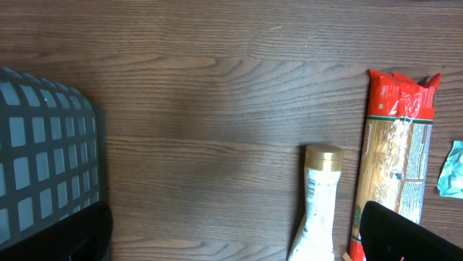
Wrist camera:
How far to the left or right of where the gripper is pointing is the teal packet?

The left/right gap between the gripper fingers and the teal packet measures 32.6 centimetres right.

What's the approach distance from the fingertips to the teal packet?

The gripper's remaining advance to be level with the teal packet is 21.1 centimetres.

